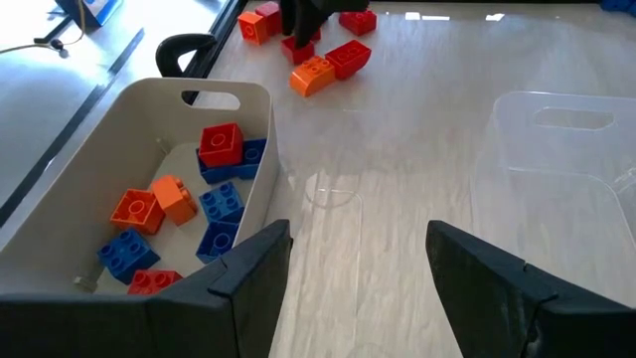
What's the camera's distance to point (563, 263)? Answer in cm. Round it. 25
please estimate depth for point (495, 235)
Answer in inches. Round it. 11
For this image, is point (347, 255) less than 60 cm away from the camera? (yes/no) Yes
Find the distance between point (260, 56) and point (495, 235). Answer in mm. 352
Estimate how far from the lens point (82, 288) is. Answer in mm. 248
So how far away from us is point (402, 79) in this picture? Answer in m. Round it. 0.39
